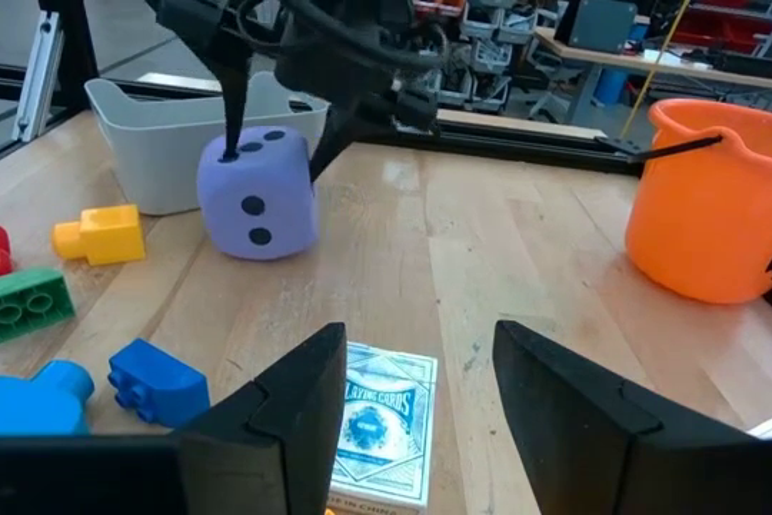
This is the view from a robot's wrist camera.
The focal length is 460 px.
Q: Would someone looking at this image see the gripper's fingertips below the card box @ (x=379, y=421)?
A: No.
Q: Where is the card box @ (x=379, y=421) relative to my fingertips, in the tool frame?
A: Move the gripper 0.8 cm left, 10.5 cm down and 9.7 cm forward.
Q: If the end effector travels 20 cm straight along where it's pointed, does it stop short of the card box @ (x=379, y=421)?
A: no
